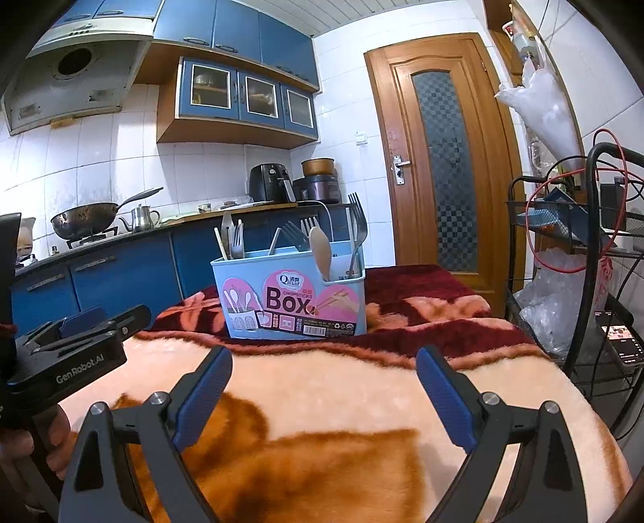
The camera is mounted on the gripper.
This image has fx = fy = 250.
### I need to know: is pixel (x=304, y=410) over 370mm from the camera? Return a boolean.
False

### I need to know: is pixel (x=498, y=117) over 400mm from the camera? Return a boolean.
True

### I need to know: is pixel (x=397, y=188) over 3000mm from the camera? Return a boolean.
False

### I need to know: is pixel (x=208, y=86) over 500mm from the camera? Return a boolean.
True

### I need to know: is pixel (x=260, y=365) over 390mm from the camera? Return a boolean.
False

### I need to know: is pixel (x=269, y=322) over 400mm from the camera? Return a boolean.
False

